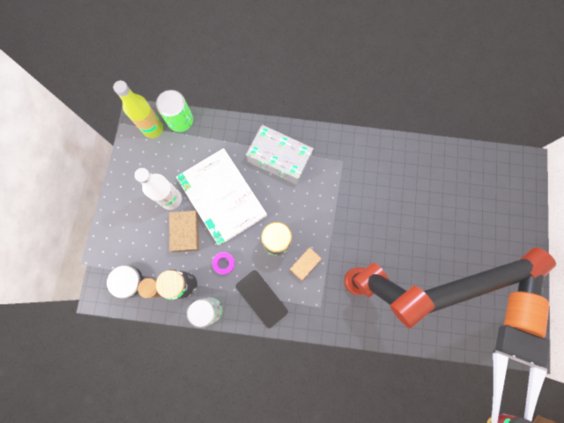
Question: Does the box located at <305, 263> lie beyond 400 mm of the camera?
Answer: yes

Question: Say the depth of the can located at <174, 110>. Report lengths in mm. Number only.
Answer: 991

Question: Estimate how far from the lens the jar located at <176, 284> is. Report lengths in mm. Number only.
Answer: 867

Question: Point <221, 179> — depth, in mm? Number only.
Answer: 1044

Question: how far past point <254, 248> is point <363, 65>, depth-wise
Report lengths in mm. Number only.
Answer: 1134

